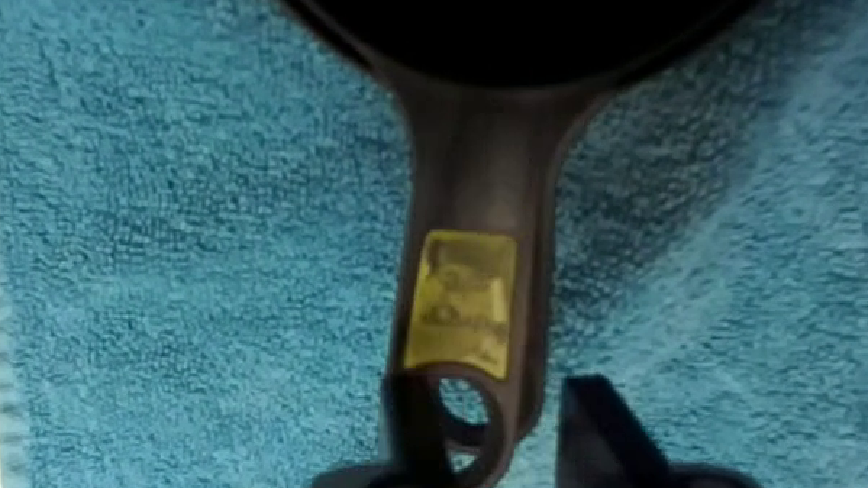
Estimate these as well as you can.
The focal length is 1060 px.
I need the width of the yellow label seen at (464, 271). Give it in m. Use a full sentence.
A grasp on the yellow label seen at (464, 271) requires a jaw opening of about 0.015 m.
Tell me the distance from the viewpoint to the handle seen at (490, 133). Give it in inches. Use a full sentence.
Looking through the camera, the handle seen at (490, 133) is about 6.2 in away.
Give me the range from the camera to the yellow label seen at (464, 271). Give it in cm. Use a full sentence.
The range from the camera to the yellow label seen at (464, 271) is 16.6 cm.
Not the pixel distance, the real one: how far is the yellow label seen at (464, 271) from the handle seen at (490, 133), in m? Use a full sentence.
Measured in 3D, the distance from the yellow label seen at (464, 271) to the handle seen at (490, 133) is 0.022 m.
